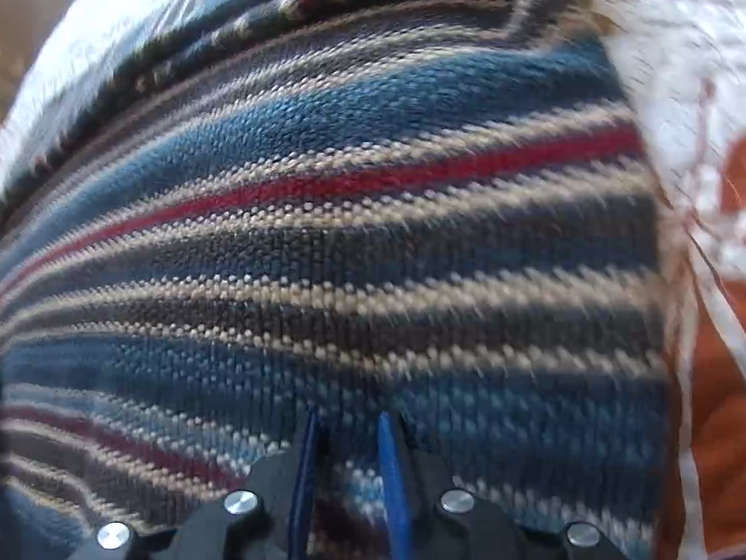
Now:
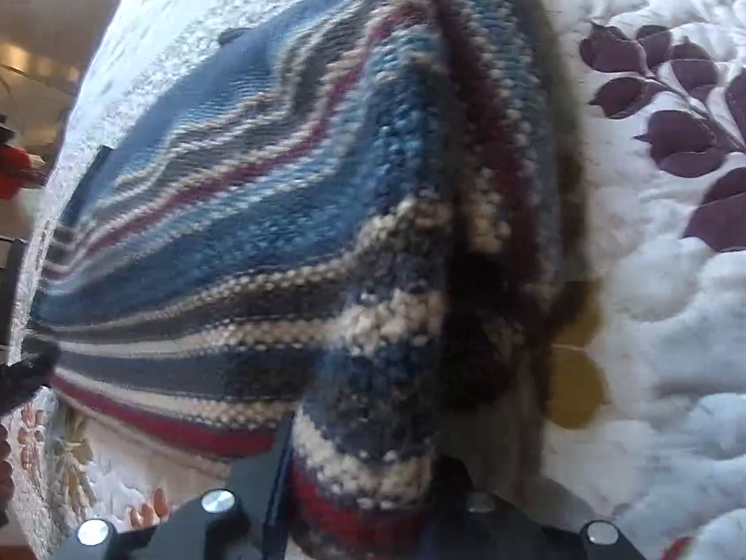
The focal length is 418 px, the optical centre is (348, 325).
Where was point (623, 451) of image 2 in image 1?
[646, 39]
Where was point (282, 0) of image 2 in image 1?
out of view
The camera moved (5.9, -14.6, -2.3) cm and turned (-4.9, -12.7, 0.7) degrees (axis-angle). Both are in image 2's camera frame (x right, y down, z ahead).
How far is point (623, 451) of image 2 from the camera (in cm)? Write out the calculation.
Match in image 1: (646, 39)
Lens distortion: too large to triangulate
Depth by eye: about 8.3 cm
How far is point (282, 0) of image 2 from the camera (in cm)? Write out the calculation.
Match in image 1: out of view, so can't triangulate
Depth by eye: about 26.0 cm
